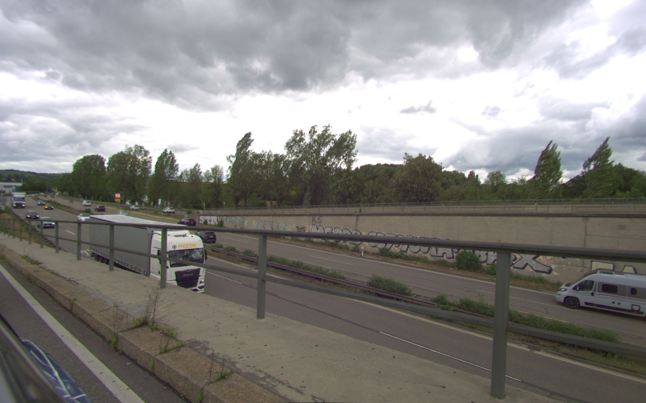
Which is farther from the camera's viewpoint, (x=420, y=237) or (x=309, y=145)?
(x=309, y=145)

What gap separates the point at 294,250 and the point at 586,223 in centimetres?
2885

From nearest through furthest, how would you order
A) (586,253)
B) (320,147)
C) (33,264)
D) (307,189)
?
(33,264), (586,253), (320,147), (307,189)

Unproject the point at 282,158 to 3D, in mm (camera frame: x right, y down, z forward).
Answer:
(-7623, -8585, 71206)

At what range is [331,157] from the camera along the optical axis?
63.1m

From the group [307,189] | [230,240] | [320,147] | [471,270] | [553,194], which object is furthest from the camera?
[307,189]

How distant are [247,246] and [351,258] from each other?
13990 mm

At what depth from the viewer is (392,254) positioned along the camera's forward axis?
37105 mm

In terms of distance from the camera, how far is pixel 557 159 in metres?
41.4

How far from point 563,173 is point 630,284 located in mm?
24826

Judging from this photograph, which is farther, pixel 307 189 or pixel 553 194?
pixel 307 189

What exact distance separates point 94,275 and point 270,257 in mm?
22878

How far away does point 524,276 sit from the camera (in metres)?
28.7

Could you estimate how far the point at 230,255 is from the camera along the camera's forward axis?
33.5 meters

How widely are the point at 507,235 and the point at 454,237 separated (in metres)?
4.69

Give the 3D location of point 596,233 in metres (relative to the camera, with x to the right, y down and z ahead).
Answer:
(21.55, 2.50, 25.96)

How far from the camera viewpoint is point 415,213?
36.4 meters

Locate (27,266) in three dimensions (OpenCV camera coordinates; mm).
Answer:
(-7033, 1549, 8130)

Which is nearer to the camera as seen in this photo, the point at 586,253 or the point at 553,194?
the point at 586,253

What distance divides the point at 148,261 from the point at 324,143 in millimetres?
45034

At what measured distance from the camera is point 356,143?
2567 inches

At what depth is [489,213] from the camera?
3088 cm

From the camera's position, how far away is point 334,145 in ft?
205
